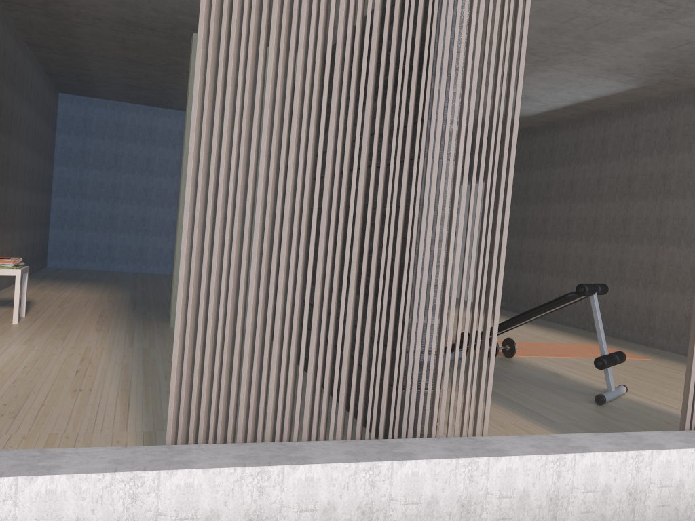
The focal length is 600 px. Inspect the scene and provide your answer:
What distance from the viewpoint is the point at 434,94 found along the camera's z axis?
1.99m

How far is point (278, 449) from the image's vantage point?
181 cm

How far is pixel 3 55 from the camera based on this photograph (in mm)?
5806

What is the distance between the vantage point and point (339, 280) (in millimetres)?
1953

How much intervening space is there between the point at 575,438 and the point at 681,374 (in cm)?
359

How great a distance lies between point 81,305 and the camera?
19.5 feet

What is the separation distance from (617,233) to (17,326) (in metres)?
6.36

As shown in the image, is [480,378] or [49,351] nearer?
[480,378]

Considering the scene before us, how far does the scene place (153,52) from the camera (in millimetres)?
6720

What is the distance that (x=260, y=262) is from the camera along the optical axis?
1866mm

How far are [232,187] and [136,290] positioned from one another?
624 centimetres

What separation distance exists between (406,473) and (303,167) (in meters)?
0.99

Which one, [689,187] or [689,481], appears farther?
[689,187]

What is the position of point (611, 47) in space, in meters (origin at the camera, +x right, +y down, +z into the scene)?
(2.31, -1.86, 5.25)

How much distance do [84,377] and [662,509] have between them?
287 centimetres

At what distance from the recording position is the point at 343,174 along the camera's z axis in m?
1.91

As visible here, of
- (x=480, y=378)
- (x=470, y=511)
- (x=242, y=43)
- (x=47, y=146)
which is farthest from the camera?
(x=47, y=146)

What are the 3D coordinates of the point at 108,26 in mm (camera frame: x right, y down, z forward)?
(-2354, -2307, 5940)

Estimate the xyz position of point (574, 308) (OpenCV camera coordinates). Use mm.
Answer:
(2945, 621, 7807)

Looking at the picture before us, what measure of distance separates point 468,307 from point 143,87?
7722mm

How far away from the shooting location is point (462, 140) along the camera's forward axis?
6.66ft

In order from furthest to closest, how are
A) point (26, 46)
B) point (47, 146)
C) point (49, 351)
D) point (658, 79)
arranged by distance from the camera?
point (47, 146)
point (26, 46)
point (658, 79)
point (49, 351)

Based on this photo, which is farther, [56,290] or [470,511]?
[56,290]
